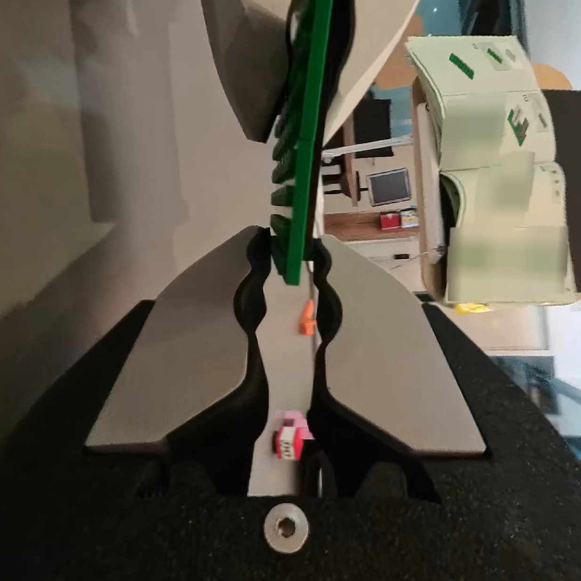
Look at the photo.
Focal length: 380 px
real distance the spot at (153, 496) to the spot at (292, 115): 9 cm
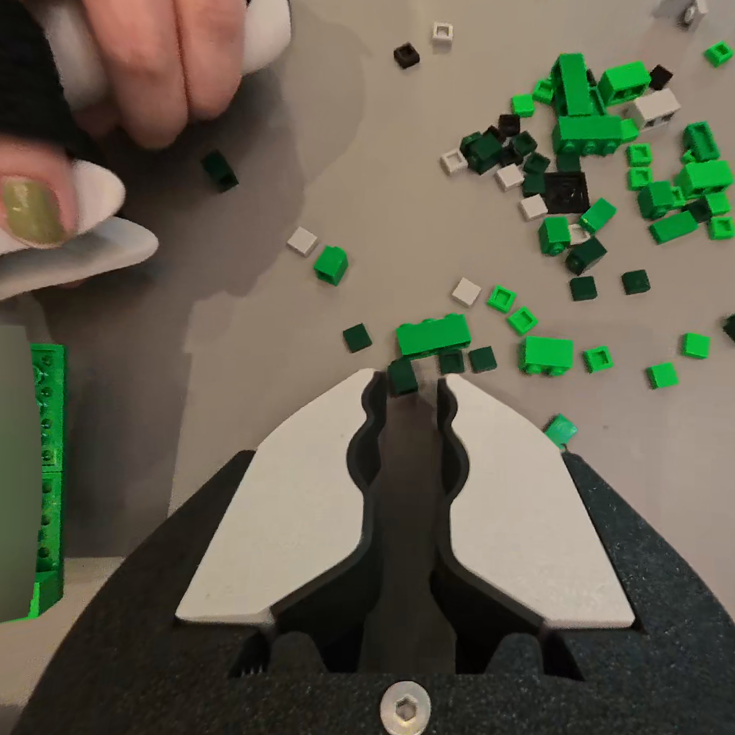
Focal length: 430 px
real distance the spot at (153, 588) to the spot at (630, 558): 8 cm
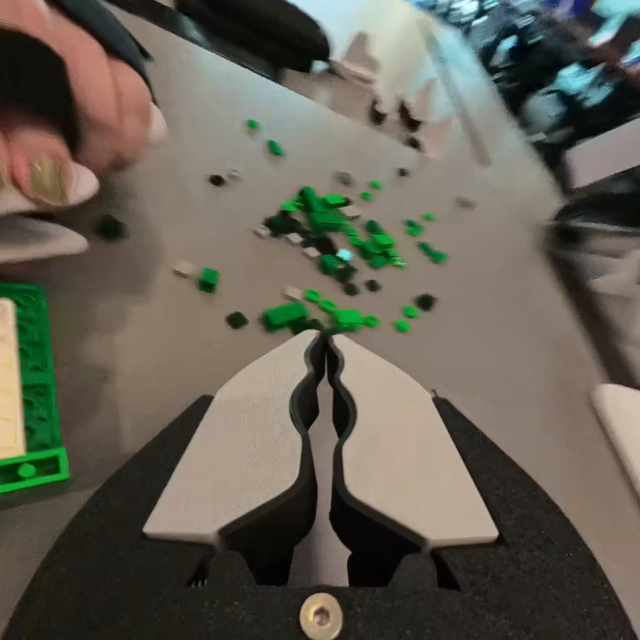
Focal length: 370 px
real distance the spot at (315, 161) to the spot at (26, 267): 24 cm
